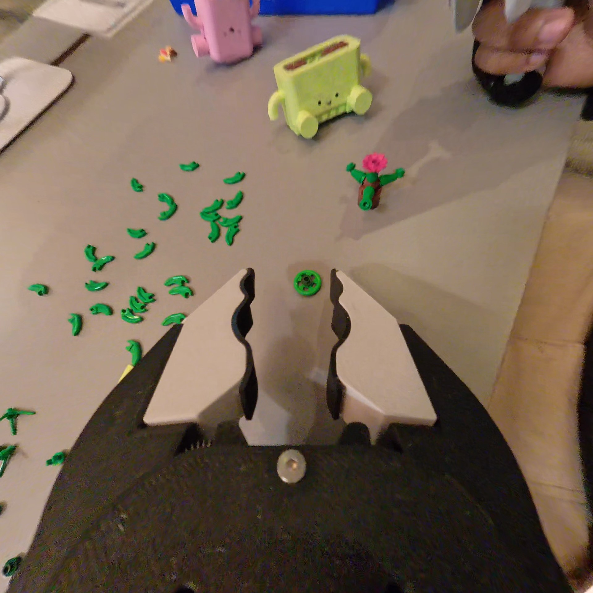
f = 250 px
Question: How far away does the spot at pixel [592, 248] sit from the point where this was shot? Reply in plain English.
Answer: The distance from the camera to the spot at pixel [592, 248] is 16.9 cm.

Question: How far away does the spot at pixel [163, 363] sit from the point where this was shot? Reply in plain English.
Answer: The distance from the camera to the spot at pixel [163, 363] is 7.7 cm.

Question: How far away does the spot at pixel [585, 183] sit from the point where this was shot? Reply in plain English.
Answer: The distance from the camera to the spot at pixel [585, 183] is 18.6 cm.

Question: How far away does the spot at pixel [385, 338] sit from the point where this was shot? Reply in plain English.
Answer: The distance from the camera to the spot at pixel [385, 338] is 8.7 cm.

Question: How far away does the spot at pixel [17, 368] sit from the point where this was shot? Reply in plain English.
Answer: The distance from the camera to the spot at pixel [17, 368] is 18.6 cm.

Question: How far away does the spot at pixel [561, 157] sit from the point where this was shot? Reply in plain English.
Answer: The distance from the camera to the spot at pixel [561, 157] is 17.6 cm.

